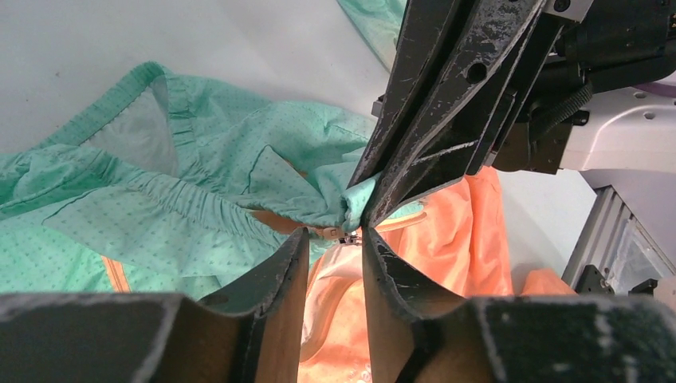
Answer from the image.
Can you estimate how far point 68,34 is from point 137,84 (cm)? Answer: about 8.1 centimeters
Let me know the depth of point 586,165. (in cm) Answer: about 26.1 centimeters
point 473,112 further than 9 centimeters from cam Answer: yep
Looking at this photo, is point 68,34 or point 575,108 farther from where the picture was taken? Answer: point 68,34
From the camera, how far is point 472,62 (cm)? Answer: about 14.1 centimeters
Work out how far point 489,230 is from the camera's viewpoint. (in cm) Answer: about 48.0 centimeters
